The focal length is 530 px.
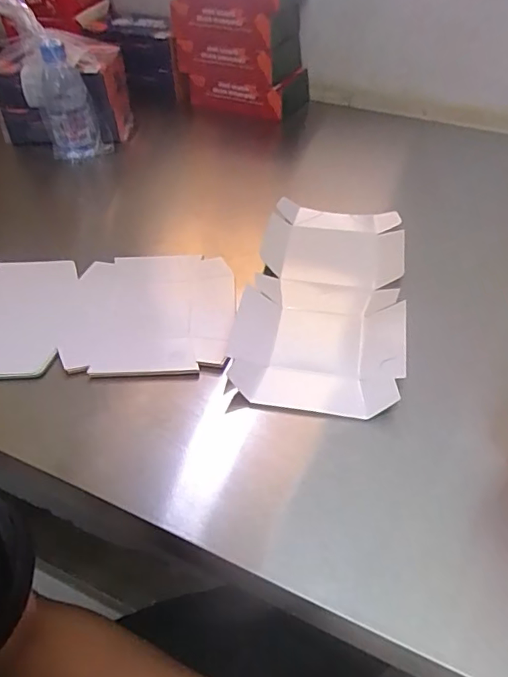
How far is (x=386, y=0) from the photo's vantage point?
2.814ft

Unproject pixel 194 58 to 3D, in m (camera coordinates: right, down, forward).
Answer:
(-0.103, -0.482, 0.911)

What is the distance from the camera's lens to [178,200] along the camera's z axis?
1087mm

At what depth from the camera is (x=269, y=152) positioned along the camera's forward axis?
3.173 ft

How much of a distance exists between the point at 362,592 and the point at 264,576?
0.230 feet

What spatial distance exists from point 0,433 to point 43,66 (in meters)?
0.573

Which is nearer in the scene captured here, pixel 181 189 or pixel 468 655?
pixel 468 655

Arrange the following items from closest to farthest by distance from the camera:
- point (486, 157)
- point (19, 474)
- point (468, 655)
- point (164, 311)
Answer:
point (468, 655), point (19, 474), point (164, 311), point (486, 157)

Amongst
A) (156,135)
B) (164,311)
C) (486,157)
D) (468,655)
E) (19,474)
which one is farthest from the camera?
(156,135)

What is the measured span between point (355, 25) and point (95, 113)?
18.02 inches

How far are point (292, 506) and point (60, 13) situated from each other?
3.234 feet

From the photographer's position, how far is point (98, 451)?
460 millimetres

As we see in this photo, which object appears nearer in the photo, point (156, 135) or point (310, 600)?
point (310, 600)

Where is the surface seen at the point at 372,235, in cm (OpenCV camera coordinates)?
(15.2, -13.1, 68.0)

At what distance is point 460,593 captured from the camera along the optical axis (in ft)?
1.279

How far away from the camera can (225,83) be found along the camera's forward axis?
0.929 metres

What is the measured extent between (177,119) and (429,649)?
0.909 meters

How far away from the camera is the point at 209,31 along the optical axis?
2.948ft

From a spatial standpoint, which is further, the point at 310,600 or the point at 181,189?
the point at 181,189

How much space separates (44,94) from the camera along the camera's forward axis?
81.1 centimetres

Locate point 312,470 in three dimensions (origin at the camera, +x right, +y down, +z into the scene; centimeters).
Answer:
(5.0, 11.2, 44.9)

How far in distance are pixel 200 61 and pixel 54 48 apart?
27.1 centimetres

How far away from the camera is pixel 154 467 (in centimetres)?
45.1
